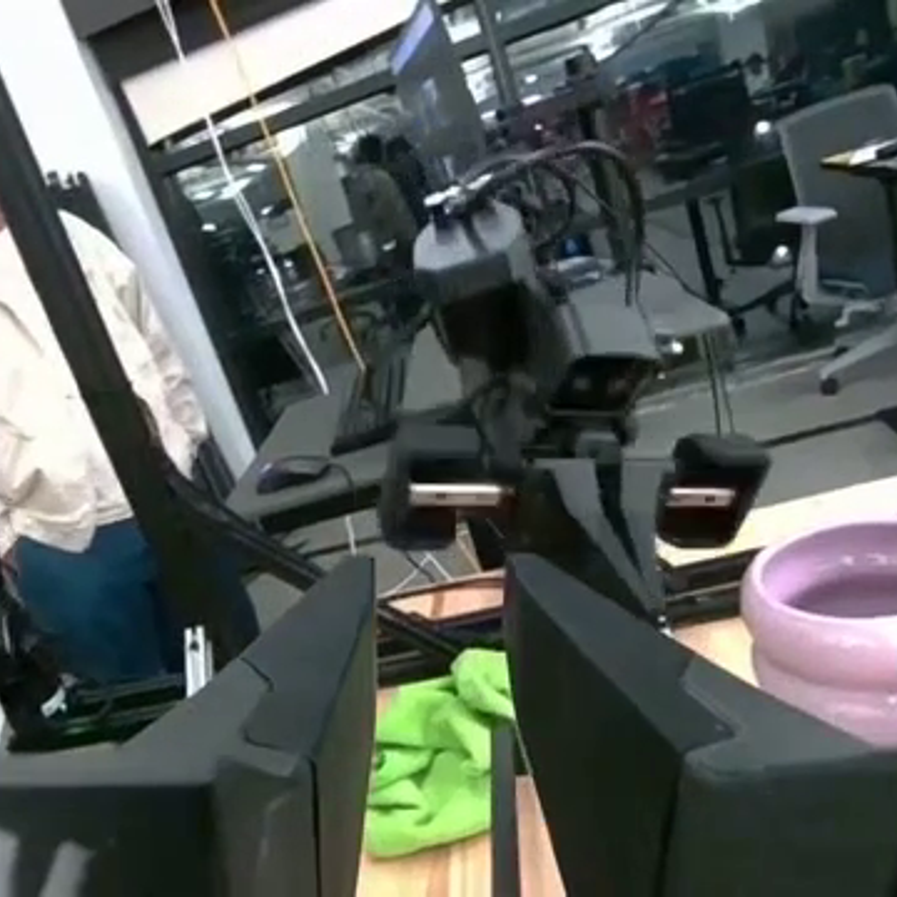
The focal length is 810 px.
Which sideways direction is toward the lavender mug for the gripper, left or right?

right

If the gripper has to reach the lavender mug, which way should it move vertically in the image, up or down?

down

